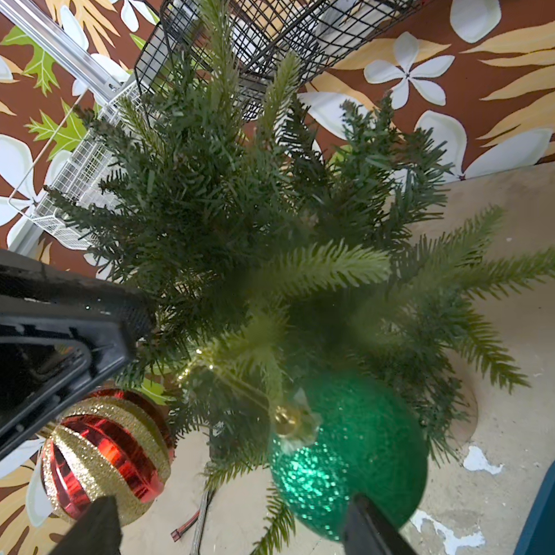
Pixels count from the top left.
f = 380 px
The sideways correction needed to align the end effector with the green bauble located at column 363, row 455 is 4.2 cm right.
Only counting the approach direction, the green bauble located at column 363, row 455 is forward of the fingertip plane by 2.5 cm.
